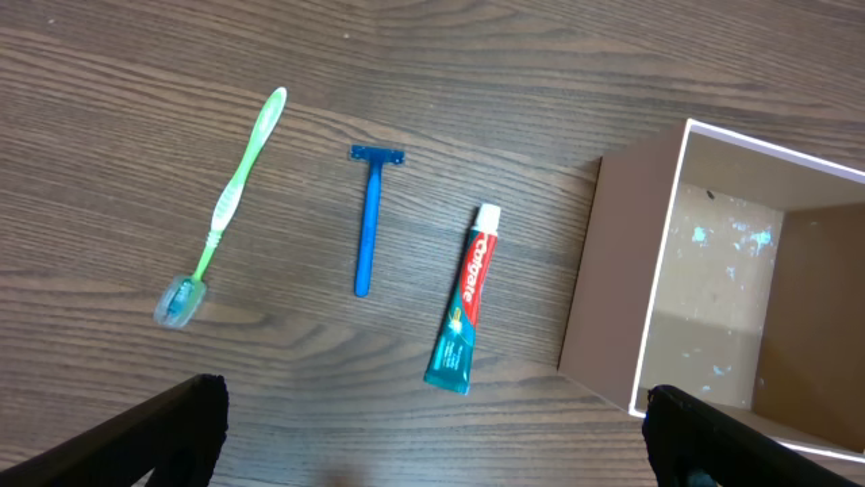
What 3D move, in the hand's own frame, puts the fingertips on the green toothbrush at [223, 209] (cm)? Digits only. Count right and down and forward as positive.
-15.3, 4.5, 22.7

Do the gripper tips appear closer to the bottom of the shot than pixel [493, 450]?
no

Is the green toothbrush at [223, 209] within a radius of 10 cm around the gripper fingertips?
no

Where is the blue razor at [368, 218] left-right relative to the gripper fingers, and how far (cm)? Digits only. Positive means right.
-4.9

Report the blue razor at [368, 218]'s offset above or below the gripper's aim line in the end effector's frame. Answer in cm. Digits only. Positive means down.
5.4

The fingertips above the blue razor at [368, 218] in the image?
no

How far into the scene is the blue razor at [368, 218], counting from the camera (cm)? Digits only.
32.7

